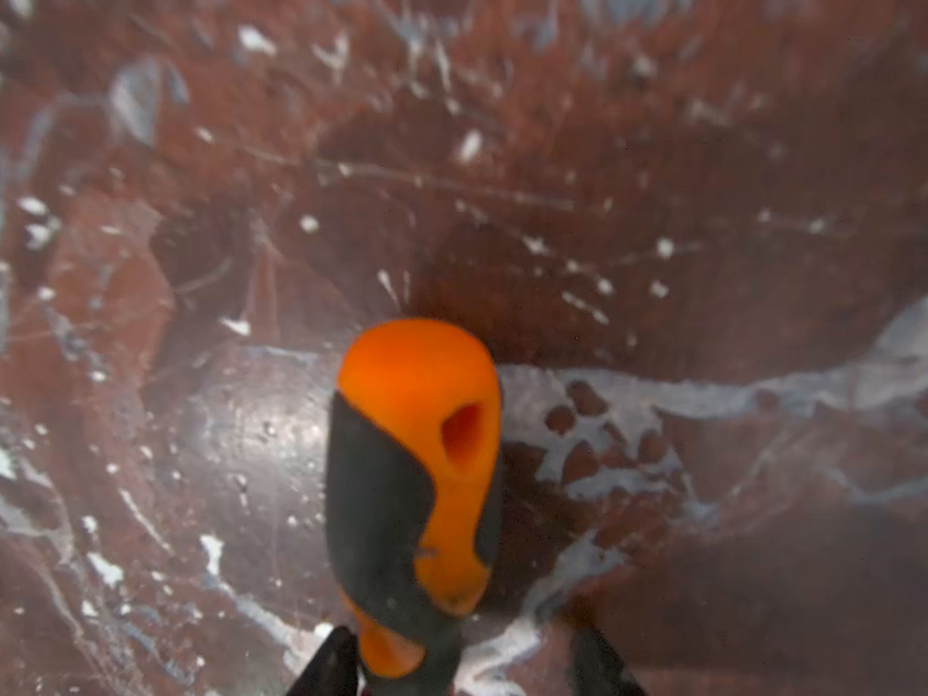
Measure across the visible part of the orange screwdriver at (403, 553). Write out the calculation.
Real size ≈ 2.2 cm
Opposite edges: (329, 552), (493, 556)
Size in pixels = √((493 - 329)² + (556 - 552)²) = 164 px
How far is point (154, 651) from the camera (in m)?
0.113
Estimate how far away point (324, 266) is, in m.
0.072
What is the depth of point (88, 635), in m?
0.114
